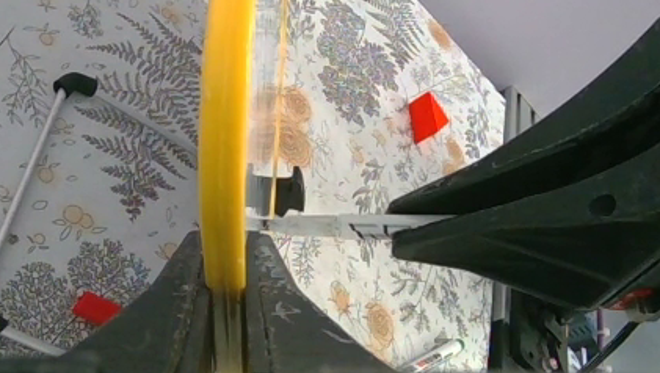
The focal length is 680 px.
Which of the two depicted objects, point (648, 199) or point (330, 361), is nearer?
point (330, 361)

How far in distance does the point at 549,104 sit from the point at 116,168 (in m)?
0.68

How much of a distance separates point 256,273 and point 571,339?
1.984ft

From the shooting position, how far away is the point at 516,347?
58.0cm

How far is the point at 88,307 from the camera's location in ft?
1.00

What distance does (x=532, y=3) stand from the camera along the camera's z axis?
814 millimetres

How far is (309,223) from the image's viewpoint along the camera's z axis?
266mm

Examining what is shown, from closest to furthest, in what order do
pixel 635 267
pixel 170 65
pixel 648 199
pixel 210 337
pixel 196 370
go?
1. pixel 196 370
2. pixel 210 337
3. pixel 648 199
4. pixel 635 267
5. pixel 170 65

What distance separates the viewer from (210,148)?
97 millimetres

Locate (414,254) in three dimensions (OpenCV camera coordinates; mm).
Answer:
(31, 26, 267)

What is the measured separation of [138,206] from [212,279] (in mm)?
266

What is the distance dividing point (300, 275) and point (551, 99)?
574 millimetres

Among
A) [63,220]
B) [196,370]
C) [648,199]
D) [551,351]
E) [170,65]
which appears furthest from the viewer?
[551,351]

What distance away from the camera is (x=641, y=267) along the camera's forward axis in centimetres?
24.5

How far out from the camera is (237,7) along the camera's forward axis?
0.10 metres

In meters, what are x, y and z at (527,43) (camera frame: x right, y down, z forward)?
(0.234, -0.174, 0.846)

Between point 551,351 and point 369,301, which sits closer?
point 369,301

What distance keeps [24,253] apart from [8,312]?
30mm

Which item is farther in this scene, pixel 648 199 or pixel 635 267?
pixel 635 267

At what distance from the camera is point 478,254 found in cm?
26.5

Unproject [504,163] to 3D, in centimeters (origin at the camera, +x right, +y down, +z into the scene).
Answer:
(6.2, -0.8, 25.5)

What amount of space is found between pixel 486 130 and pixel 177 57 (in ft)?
1.38

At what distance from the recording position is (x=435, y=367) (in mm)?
495
